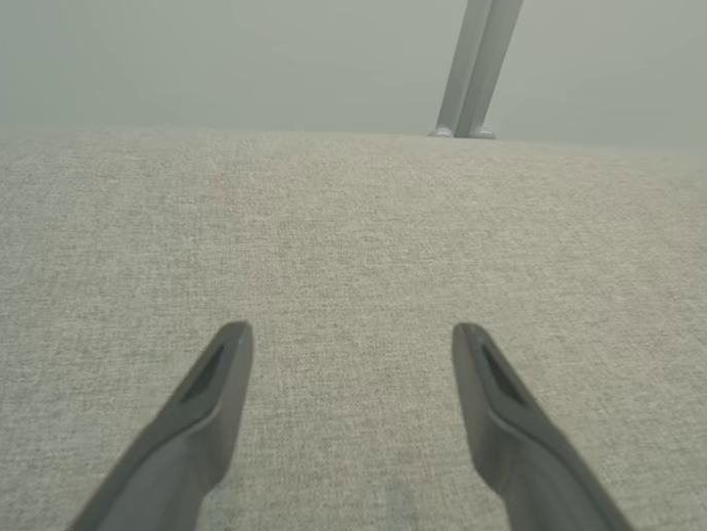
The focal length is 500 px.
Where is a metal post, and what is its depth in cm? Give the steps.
Pixel: (486, 47)
Edge pixels: (457, 40), (506, 52)
Size in pixels = √((506 − 457)² + (52 − 40)²) = 50 px
True size ≈ 5.9 cm
Distance from the camera = focal length × true size / size in pixels = 500 × 5.9 / 50 = 59.0 cm
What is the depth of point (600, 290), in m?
0.215
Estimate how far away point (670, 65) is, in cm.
60.8
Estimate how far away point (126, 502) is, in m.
0.068
